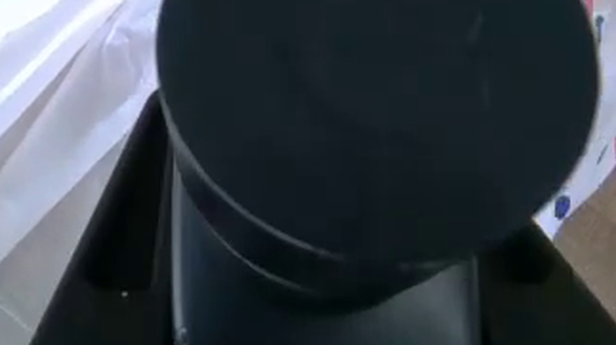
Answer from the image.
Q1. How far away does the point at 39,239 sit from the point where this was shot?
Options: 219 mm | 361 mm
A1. 219 mm

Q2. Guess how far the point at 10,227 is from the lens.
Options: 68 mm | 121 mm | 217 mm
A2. 217 mm

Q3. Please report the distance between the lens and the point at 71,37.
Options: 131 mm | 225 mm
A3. 225 mm

